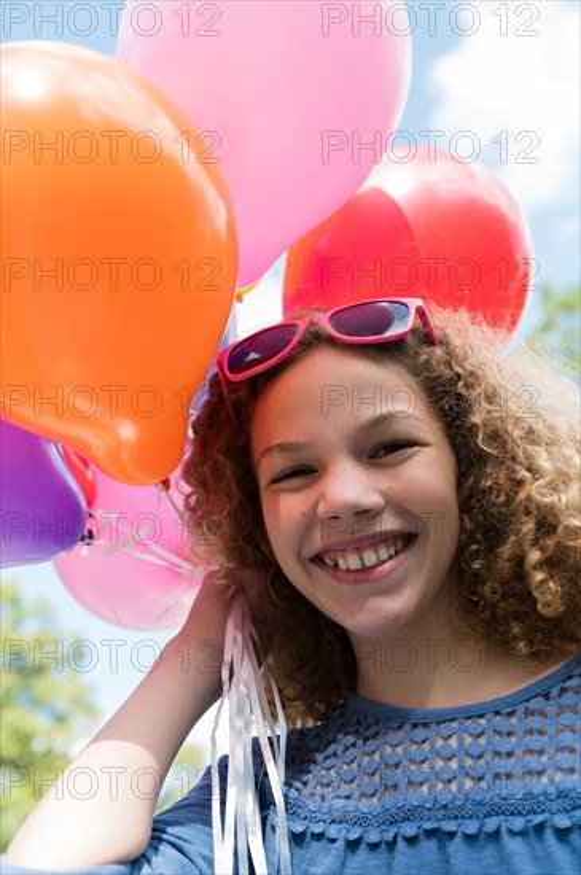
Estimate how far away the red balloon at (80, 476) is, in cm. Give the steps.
Edges: (62, 447), (92, 508)
Physical span ≈ 4.3 cm
Apparent span = sqrt((92 - 62)^2 + (508 - 447)^2) = 68 px
Focal length ≈ 1870 px
Distance = focal length * physical span / apparent span = 1870 * 4.3 / 68 = 118.2 cm
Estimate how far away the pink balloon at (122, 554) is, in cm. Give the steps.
Edges: (128, 486), (128, 629)
Physical span ≈ 9.6 cm
Apparent span = 629 - 486 = 143 px
Distance = focal length * physical span / apparent span = 1870 * 9.6 / 143 = 125.5 cm
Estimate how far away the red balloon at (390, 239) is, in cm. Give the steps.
Edges: (286, 255), (531, 255)
Physical span ≈ 15.4 cm
Apparent span = 531 - 286 = 245 px
Distance = focal length * physical span / apparent span = 1870 * 15.4 / 245 = 117.5 cm
